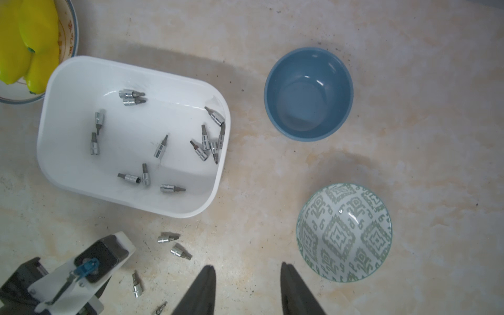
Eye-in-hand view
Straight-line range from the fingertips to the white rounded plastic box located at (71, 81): 32 cm.
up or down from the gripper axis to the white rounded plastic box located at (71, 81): Up.
